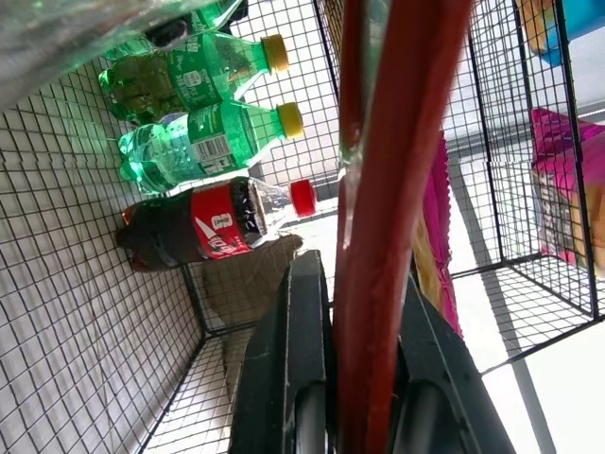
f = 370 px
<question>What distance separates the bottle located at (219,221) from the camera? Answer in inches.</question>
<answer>Close to 10.7 inches.</answer>
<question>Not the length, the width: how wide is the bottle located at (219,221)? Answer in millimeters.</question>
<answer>About 55 millimeters across.</answer>
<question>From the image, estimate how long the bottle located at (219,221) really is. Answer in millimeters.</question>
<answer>Best guess, 154 millimeters.</answer>
